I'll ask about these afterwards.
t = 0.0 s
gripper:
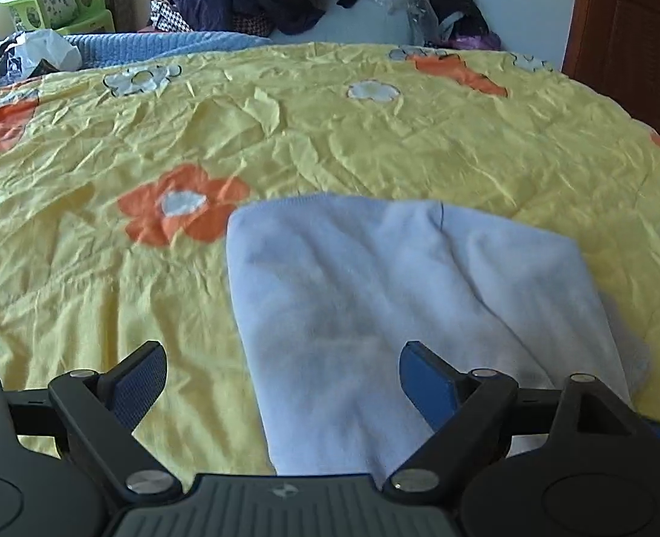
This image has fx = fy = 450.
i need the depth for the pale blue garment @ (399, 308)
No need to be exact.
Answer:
22 cm
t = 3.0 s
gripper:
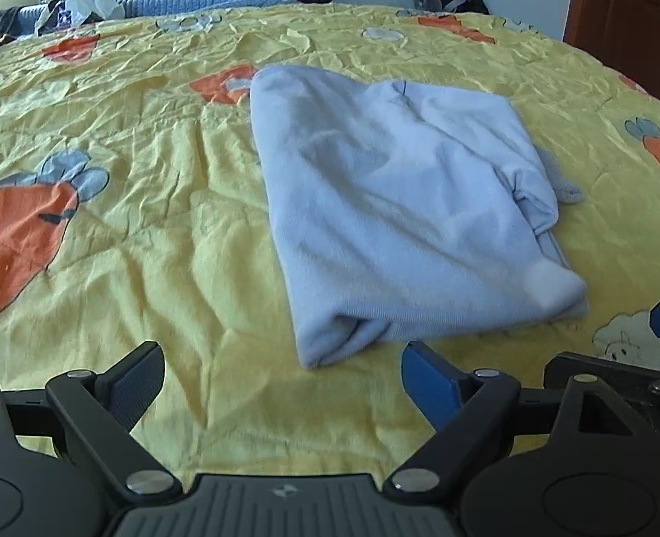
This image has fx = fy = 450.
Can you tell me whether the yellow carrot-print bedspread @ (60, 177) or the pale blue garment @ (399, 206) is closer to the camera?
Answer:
The pale blue garment
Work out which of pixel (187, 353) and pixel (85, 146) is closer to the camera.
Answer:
Pixel (187, 353)
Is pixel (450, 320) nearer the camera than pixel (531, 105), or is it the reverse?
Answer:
Pixel (450, 320)
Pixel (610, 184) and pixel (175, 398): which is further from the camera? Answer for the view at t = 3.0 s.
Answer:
Pixel (610, 184)
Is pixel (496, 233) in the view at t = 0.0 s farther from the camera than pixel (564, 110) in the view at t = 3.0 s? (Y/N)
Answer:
N
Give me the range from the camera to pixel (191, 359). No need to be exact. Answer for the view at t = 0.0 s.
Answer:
21 cm
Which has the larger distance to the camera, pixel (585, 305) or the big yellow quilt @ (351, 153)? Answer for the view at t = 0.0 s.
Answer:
The big yellow quilt @ (351, 153)
